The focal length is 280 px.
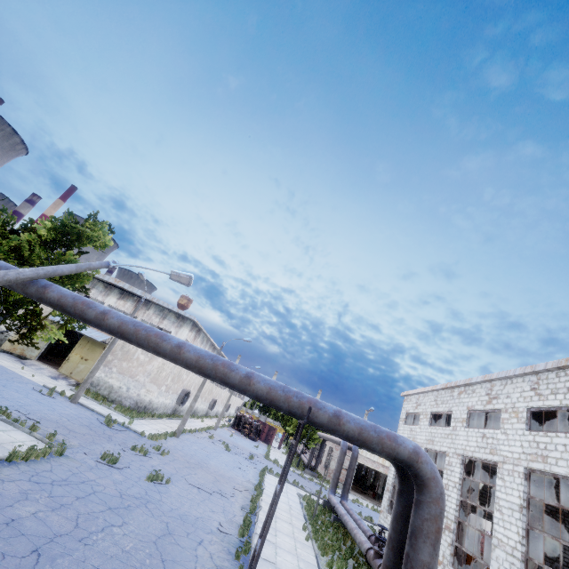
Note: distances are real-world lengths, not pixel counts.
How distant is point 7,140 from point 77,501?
110580 mm

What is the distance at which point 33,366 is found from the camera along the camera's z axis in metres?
26.2

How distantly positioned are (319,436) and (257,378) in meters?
37.1

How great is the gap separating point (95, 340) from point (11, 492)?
23471mm

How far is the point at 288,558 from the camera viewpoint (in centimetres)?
1176

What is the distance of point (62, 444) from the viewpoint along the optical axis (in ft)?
40.2

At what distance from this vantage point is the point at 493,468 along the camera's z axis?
2448cm

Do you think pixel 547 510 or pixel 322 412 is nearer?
pixel 322 412

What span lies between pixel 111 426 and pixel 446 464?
21.4 meters

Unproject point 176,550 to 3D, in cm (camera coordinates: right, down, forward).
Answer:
(-338, 832, 889)

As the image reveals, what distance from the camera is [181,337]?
29.1 m

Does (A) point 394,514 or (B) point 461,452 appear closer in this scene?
(A) point 394,514

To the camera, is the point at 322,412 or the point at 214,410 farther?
the point at 214,410

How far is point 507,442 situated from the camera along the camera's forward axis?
13.5 meters

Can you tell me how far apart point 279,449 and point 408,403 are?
1373 inches

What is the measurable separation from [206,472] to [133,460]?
18.3ft

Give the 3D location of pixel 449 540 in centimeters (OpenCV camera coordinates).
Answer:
(857, 1329, 1479)

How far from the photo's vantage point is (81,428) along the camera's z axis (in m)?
16.1

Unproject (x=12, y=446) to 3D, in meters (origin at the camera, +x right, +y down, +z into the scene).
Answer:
(-10.18, 6.06, 10.62)

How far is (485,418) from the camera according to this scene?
2184 centimetres

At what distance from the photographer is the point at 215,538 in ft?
35.2

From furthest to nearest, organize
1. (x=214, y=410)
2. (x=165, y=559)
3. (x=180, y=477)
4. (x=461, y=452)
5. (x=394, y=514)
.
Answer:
(x=214, y=410) → (x=461, y=452) → (x=180, y=477) → (x=165, y=559) → (x=394, y=514)

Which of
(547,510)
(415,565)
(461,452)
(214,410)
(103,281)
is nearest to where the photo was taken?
(415,565)
